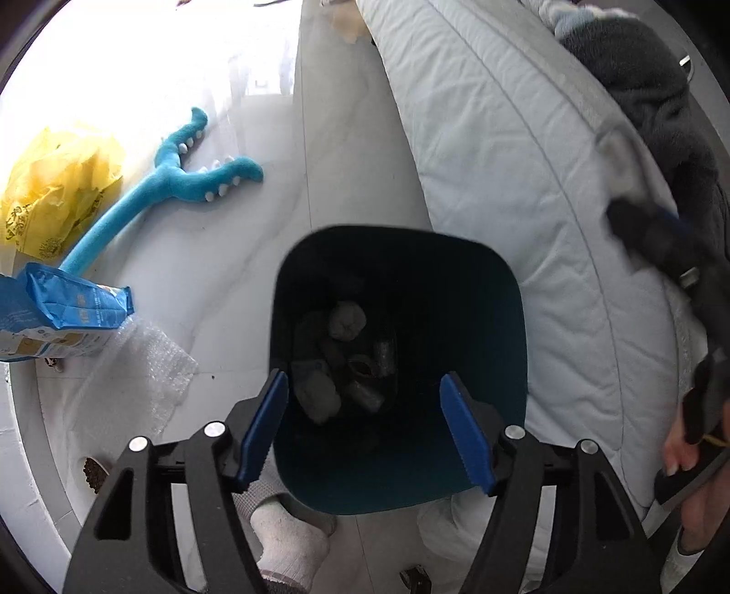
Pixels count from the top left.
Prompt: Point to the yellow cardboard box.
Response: Not in this picture.

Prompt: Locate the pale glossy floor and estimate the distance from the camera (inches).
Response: x=256, y=238, 18.2 in

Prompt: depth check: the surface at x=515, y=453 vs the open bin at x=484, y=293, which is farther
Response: open bin at x=484, y=293

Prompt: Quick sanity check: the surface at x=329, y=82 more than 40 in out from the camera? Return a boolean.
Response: False

